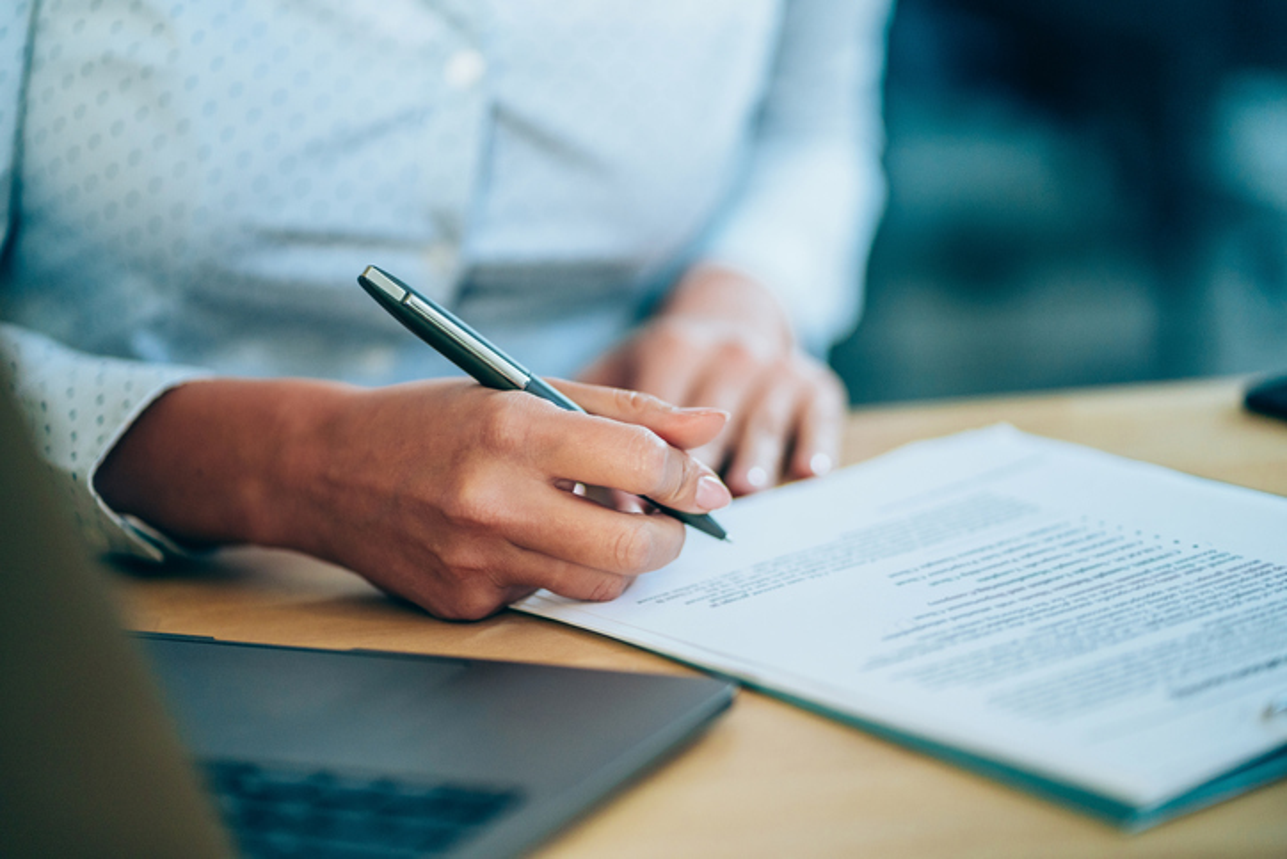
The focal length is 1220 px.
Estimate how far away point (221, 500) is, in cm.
39.5
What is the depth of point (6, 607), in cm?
21.2
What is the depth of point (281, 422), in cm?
38.6
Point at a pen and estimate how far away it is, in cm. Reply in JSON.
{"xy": [482, 358], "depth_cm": 35.2}
